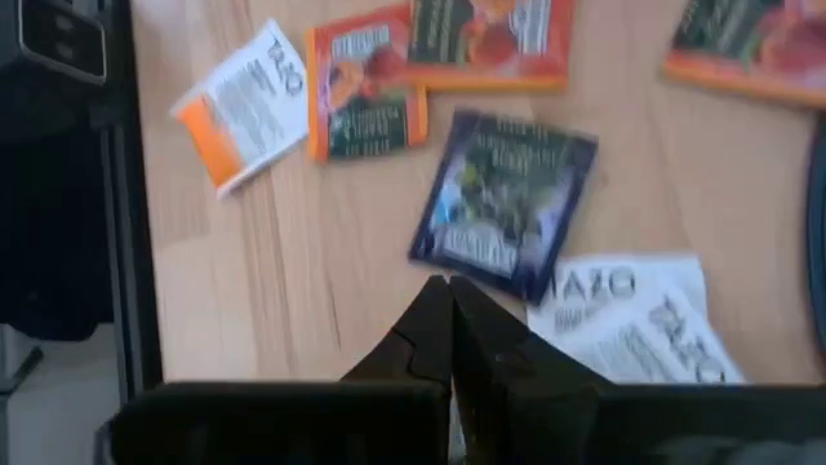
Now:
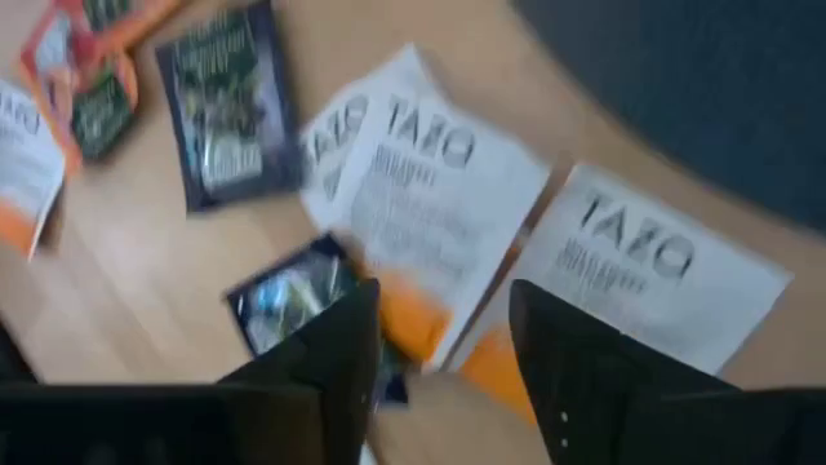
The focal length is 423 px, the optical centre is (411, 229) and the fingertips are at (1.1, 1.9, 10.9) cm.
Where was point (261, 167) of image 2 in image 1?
[511, 272]
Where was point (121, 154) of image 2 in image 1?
[365, 163]
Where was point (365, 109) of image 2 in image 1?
[634, 287]
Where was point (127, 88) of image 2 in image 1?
[414, 124]
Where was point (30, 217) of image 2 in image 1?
[240, 159]
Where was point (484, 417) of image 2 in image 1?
out of view
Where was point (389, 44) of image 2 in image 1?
[675, 245]
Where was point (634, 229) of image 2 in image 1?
out of view
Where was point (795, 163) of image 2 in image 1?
out of view
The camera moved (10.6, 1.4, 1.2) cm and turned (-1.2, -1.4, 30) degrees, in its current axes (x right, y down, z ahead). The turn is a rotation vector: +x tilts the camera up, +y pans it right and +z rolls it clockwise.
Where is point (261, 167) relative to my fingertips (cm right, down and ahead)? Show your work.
Match in image 1: (511, 272)
Lens distortion: small
Corrected for the turn = (511, 272) rotated by (1.2, 1.4, -30) degrees = (527, 205)
Parallax in x = 527 - 261 = 266 px
Pixels from centre = 527 - 411 = 116 px
Depth = (focal length * move right - pixels from centre * move ahead) / parallax = (423 * 10.6 - 116 * 1.2) / 266 = (4483.8 - 139.2) / 266 = 4344.6 / 266 = 16.3 cm
Right of the camera = (x - centre x) * depth / focal length = (261 - 411) * 16.3 / 423 = -5.8 cm
Down from the camera = (y - centre y) * depth / focal length = (167 - 229) * 16.3 / 423 = -2.4 cm
Offset = (right, down, depth) - fingertips = (-5.8, -2.4, 16.3) - (1.1, 1.9, 10.9) = (-6.9, -4.3, 5.4) cm
Would closing now pinch that exact spot? no
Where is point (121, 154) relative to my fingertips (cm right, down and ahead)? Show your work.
Match in image 1: (365, 163)
Lens distortion: small
Corrected for the turn = (365, 163) rotated by (1.2, 1.4, -30) degrees = (346, 184)
Parallax in x = 346 - 121 = 225 px
Pixels from centre = 346 - 411 = -65 px
Depth = (focal length * move right - pixels from centre * move ahead) / parallax = (423 * 10.6 - (-65) * 1.2) / 225 = (4483.8 - (-78)) / 225 = 4561.8 / 225 = 20.3 cm
Right of the camera = (x - centre x) * depth / focal length = (121 - 411) * 20.3 / 423 = -13.9 cm
Down from the camera = (y - centre y) * depth / focal length = (154 - 229) * 20.3 / 423 = -3.6 cm
Offset = (right, down, depth) - fingertips = (-13.9, -3.6, 20.3) - (1.1, 1.9, 10.9) = (-15.0, -5.5, 9.4) cm
Would closing now pinch that exact spot? no
